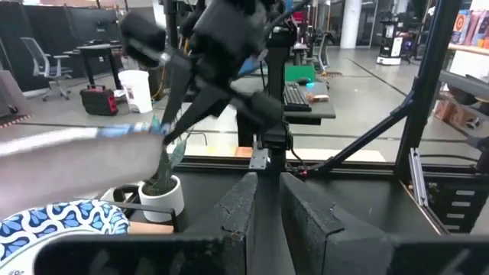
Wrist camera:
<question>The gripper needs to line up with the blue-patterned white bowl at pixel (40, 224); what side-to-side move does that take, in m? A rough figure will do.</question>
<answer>left 0.29</answer>
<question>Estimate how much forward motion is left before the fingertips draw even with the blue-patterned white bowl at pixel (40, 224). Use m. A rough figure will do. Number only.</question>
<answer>0.17</answer>
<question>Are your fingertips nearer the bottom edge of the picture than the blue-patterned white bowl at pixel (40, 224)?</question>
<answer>no</answer>
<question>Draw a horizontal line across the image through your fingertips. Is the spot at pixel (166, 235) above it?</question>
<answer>no</answer>
